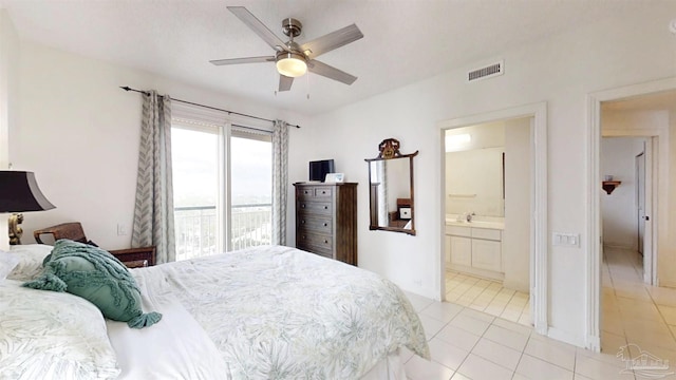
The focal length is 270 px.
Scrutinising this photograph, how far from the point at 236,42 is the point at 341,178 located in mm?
2188

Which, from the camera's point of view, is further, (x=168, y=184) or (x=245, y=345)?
(x=168, y=184)

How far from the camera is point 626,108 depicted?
3486 mm

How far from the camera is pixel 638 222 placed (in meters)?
5.21

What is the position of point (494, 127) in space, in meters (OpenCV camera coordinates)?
(2.39, -0.96, 4.04)

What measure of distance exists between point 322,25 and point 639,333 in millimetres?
3889

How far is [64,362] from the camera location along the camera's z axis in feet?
2.41

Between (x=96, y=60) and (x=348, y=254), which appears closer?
(x=96, y=60)

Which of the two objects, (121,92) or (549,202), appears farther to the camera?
(121,92)

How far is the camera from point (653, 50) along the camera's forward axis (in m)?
1.94

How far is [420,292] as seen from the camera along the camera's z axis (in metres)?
3.34

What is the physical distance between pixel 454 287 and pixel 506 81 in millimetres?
2595

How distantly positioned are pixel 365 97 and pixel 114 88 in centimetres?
299

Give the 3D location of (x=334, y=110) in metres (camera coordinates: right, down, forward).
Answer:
(-0.06, -1.32, 4.39)

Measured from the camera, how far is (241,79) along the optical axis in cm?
321

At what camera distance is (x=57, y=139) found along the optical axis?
2.54 metres

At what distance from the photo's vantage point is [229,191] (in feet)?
12.3

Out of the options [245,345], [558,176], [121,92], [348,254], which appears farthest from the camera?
[348,254]

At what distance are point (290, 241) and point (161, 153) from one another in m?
2.28

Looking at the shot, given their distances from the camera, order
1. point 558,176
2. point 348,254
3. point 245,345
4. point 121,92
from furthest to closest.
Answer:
point 348,254
point 121,92
point 558,176
point 245,345

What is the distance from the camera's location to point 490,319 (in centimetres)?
275

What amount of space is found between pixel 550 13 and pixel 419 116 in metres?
1.49

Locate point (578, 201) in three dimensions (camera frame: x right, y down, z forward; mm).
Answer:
(2036, 94, 2250)
